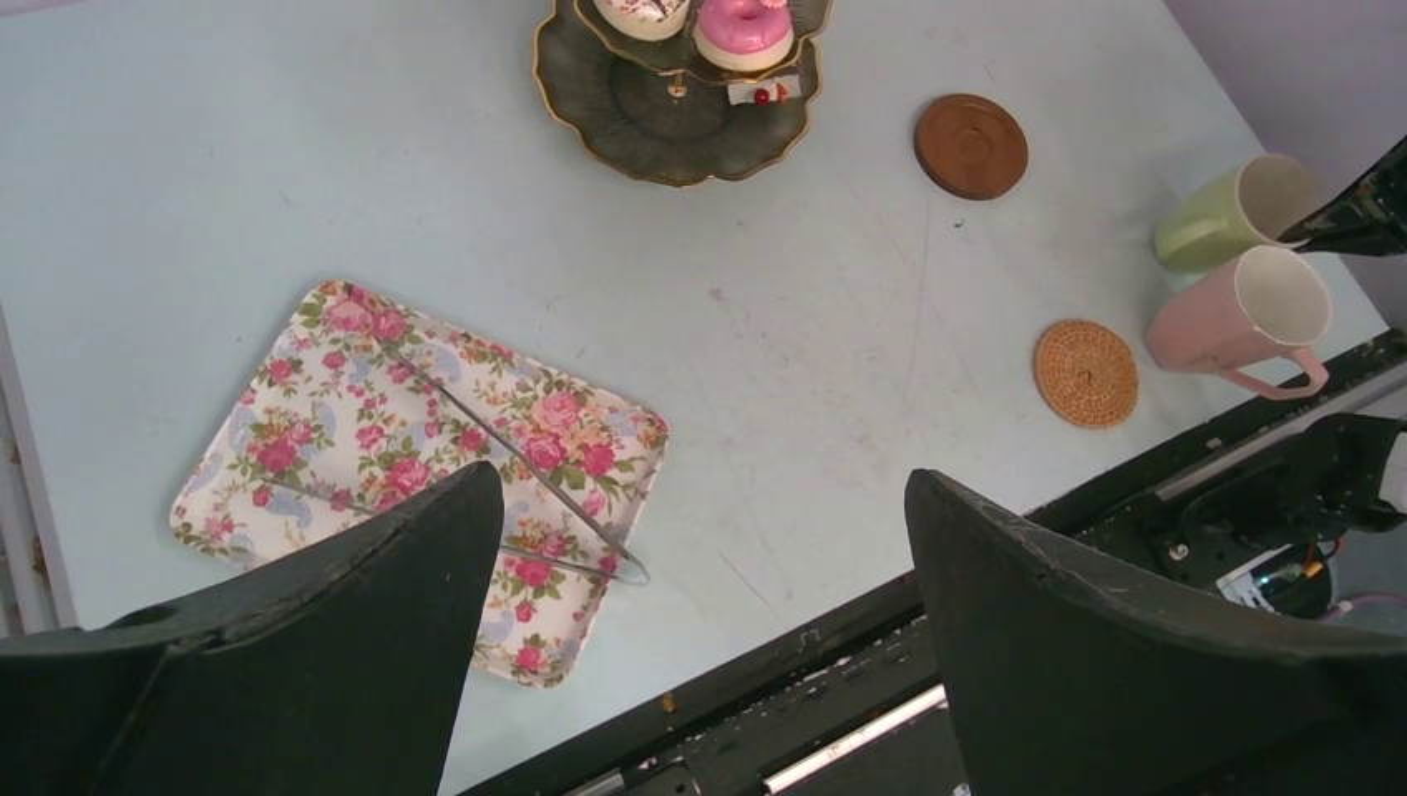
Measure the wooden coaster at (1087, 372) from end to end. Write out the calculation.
Real size ≈ 9.7 cm
Opposite edges: (1085, 320), (1085, 427)
Size in pixels = 427 − 320 = 107 px
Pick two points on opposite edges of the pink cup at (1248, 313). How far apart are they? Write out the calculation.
Real size ≈ 11.1 cm
Opposite edges: (1230, 380), (1268, 246)
Size in pixels = √((1268 − 1230)² + (380 − 246)²) = 139 px
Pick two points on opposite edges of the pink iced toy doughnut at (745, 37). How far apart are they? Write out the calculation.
Real size ≈ 6.8 cm
Opposite edges: (696, 36), (793, 36)
Size in pixels = 793 − 696 = 97 px
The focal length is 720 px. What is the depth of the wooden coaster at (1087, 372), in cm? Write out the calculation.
Distance = focal length × real size / size in pixels = 720 × 9.7 / 107 = 65.3 cm
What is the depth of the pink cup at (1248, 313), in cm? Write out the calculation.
Distance = focal length × real size / size in pixels = 720 × 11.1 / 139 = 57.5 cm
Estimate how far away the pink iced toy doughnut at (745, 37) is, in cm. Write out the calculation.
Distance = focal length × real size / size in pixels = 720 × 6.8 / 97 = 50.5 cm
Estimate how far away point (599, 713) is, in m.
0.495
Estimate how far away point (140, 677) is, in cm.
5.6
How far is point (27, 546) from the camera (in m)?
0.486
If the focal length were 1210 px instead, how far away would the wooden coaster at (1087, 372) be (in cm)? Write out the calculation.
Distance = focal length × real size / size in pixels = 1210 × 9.7 / 107 = 109.7 cm
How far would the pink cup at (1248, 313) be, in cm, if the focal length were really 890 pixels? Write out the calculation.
Distance = focal length × real size / size in pixels = 890 × 11.1 / 139 = 71.1 cm
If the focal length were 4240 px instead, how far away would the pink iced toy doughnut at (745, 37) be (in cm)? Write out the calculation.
Distance = focal length × real size / size in pixels = 4240 × 6.8 / 97 = 297.2 cm
